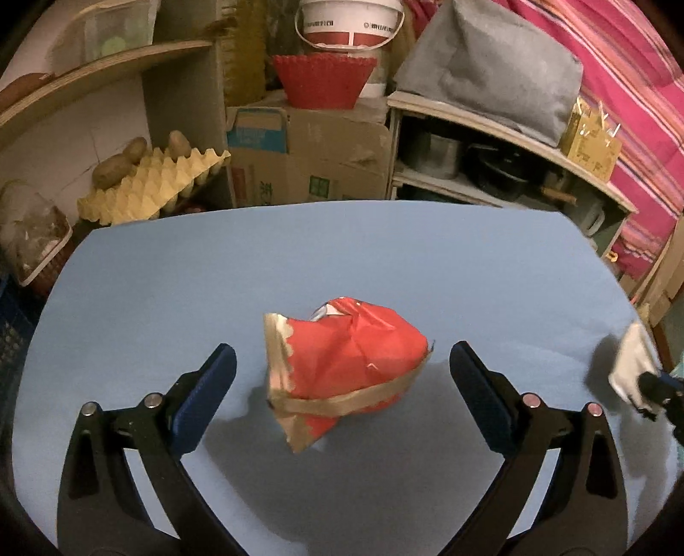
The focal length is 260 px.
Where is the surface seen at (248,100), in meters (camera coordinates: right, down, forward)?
(-0.242, -0.441, 0.543)

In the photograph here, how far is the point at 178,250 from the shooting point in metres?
0.20

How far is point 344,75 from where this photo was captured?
433mm

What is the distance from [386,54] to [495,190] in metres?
0.50

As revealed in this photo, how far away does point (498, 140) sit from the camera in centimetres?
58.4

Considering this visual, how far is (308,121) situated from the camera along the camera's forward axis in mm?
449

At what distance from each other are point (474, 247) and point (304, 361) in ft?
0.66

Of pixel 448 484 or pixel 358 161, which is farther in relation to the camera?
pixel 358 161

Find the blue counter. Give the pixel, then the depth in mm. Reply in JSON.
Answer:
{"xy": [385, 257], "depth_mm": 211}

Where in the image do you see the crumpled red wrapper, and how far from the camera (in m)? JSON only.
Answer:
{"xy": [342, 368], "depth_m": 0.104}

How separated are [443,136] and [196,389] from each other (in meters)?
0.73

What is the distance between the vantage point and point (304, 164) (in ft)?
1.66

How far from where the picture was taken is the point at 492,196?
2.052 ft

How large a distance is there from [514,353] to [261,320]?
0.590ft

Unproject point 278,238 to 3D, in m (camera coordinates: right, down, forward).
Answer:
(-0.053, -0.029, 0.217)

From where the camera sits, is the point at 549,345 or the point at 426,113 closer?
the point at 549,345

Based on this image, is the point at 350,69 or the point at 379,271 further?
the point at 350,69

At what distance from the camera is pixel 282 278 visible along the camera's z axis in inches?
7.46

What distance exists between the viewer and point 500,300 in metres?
0.19
